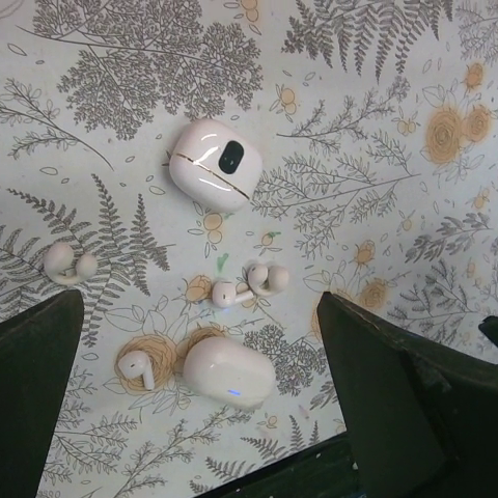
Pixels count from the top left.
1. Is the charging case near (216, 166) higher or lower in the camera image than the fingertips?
In the camera image, the charging case near (216, 166) appears higher than the fingertips.
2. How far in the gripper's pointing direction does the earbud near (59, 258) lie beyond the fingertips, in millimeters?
51 mm along the approach axis.
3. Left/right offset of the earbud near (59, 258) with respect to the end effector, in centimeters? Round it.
Something like 7 cm left.
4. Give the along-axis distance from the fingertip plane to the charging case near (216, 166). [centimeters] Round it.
10 cm more.
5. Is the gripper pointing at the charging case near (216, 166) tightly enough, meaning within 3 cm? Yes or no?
yes
